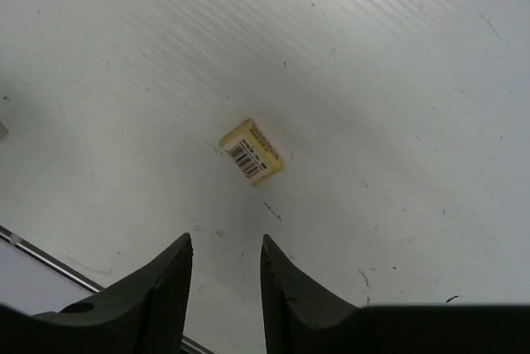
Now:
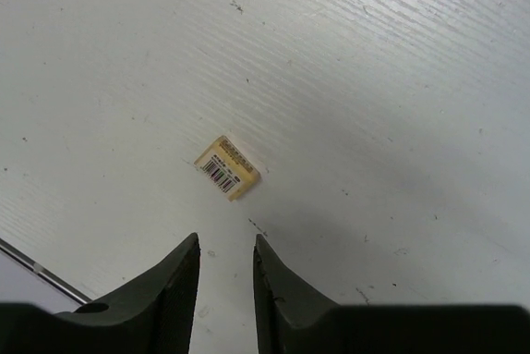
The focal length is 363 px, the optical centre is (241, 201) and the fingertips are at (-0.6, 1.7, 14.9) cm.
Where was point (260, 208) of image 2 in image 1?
[279, 193]
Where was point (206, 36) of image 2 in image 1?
[245, 9]
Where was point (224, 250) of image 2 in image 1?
[235, 230]
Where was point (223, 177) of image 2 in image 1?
[249, 163]
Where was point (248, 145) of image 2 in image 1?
[275, 131]
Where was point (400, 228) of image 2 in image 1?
[409, 220]
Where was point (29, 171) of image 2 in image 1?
[9, 135]
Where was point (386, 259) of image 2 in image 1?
[391, 246]
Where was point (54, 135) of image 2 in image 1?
[46, 98]
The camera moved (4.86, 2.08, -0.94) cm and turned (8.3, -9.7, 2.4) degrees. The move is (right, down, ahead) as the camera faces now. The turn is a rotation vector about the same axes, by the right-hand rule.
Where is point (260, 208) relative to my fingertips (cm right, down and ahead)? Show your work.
Match in image 1: (279, 193)
Lens distortion: small
Without the rotation = (279, 193) rotated by (-8.3, 9.7, -2.4) degrees = (344, 244)
Shift in x = 344 - 260 = 84 px
Pixels from centre = 344 - 241 = 103 px
Depth = (focal length · move right - pixels from centre · move ahead) / shift = (363 · 4.86 - 103 · (-0.94)) / 84 = (1764.18 - (-96.82)) / 84 = 1861 / 84 = 22.2 cm
Right of the camera = (x - centre x) · depth / focal length = (260 - 241) · 22.2 / 363 = 1.2 cm
Down from the camera = (y - centre y) · depth / focal length = (208 - 201) · 22.2 / 363 = 0.4 cm
From the fingertips = (right, down, depth) - fingertips = (1.2, 0.4, 22.2) - (-0.6, 1.7, 14.9) = (1.8, -1.3, 7.3) cm
Would the fingertips close on that exact spot? no
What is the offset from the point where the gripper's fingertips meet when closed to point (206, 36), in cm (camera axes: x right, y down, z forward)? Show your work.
Match in image 1: (245, 9)
Lens distortion: small
Without the rotation = (245, 9) rotated by (-8.3, 9.7, -2.4) degrees = (298, 69)
Shift in x = 298 - 206 = 92 px
Pixels from centre = 298 - 241 = 57 px
Depth = (focal length · move right - pixels from centre · move ahead) / shift = (363 · 4.86 - 57 · (-0.94)) / 92 = (1764.18 - (-53.58)) / 92 = 1817.76 / 92 = 19.8 cm
Right of the camera = (x - centre x) · depth / focal length = (206 - 241) · 19.8 / 363 = -1.9 cm
Down from the camera = (y - centre y) · depth / focal length = (36 - 201) · 19.8 / 363 = -9.0 cm
From the fingertips = (right, down, depth) - fingertips = (-1.9, -9.0, 19.8) - (-0.6, 1.7, 14.9) = (-1.3, -10.7, 4.9) cm
Would the fingertips close on that exact spot? no
